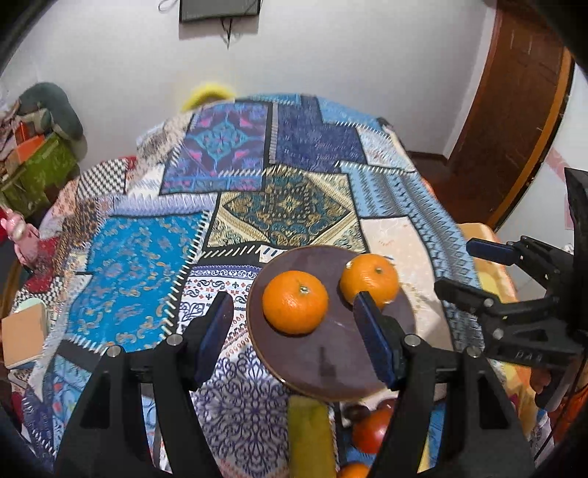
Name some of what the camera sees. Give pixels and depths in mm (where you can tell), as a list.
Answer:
- yellow-green fruit (311, 437)
- dark brown plate (330, 363): 200 mm

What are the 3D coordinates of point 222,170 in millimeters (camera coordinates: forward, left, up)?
(398, 136, 126)

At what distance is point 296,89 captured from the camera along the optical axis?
1.13 metres

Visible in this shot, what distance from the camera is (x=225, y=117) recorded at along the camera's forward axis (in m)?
0.45

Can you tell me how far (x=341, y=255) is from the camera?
29.2 centimetres

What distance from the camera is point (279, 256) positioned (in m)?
0.27

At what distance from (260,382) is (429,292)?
24.5 centimetres

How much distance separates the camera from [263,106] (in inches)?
19.08

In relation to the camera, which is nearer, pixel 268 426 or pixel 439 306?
pixel 268 426

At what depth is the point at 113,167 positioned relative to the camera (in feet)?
1.83

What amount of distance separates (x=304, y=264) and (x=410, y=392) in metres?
0.23

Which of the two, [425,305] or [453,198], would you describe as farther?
[453,198]

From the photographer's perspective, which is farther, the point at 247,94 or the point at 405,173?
the point at 247,94

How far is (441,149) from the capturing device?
1.80 metres

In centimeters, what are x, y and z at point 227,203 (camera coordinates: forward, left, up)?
(35.7, 11.1, 5.6)

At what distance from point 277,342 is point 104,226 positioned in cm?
38.5

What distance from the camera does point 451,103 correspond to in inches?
54.19

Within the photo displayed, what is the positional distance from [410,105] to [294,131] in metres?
1.49
